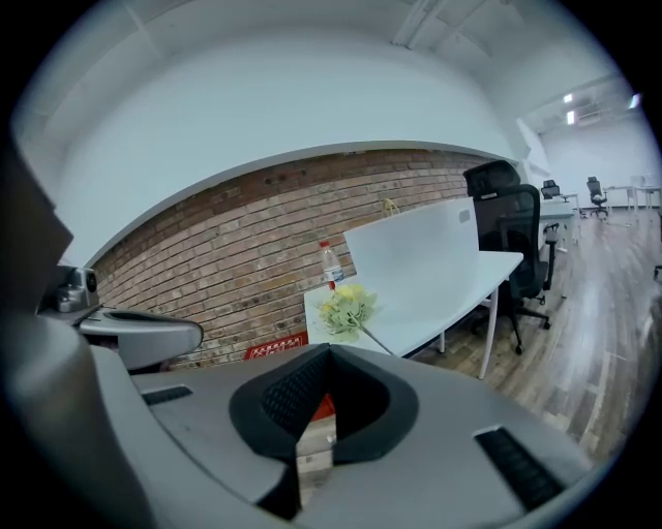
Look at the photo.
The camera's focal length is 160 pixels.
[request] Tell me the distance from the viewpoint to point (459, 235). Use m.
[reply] About 0.275 m.
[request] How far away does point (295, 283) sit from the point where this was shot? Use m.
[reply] It's roughly 0.786 m from the lens.
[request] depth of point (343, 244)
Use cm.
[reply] Maybe 82.1 cm.
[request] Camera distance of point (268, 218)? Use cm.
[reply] The camera is 74.0 cm from point (268, 218).
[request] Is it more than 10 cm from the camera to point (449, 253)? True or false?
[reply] True
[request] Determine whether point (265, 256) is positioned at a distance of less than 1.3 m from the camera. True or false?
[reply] True
